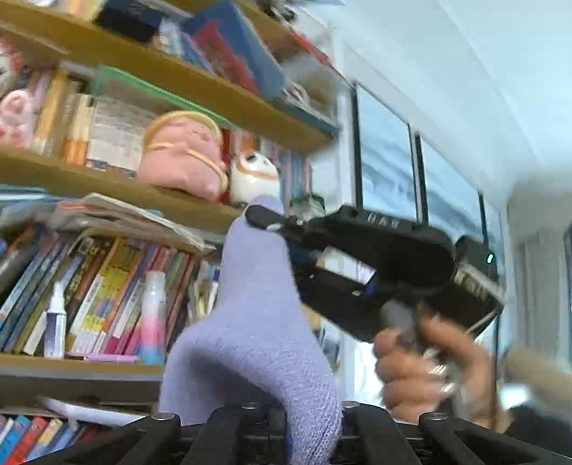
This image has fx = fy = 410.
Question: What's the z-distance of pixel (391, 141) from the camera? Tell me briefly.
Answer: Close to 195 cm.

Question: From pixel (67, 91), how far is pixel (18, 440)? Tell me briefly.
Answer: About 58 cm.

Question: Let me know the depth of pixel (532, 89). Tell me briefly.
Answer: Around 235 cm.

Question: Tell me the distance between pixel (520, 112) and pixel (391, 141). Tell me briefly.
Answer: Somewhere around 143 cm.

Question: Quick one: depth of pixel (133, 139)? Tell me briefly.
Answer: Around 71 cm.

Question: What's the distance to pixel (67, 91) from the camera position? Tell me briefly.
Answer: Looks like 64 cm.

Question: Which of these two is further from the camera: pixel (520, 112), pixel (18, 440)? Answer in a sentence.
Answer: It would be pixel (520, 112).

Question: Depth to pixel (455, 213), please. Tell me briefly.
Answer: Depth: 238 cm.

